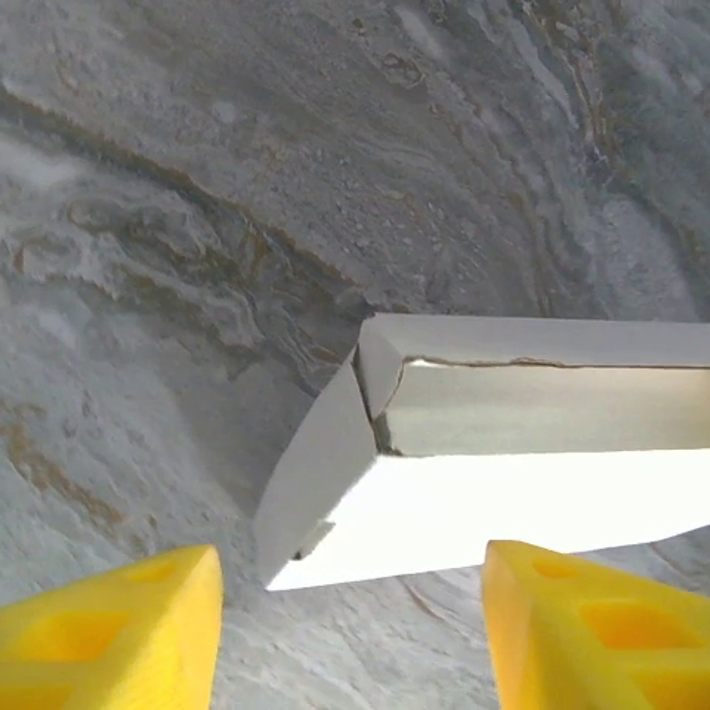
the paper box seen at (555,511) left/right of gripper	Right.
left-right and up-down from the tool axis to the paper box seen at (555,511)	2.5 in to the right and 1.9 in down.
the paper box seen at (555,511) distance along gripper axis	2.8 in.
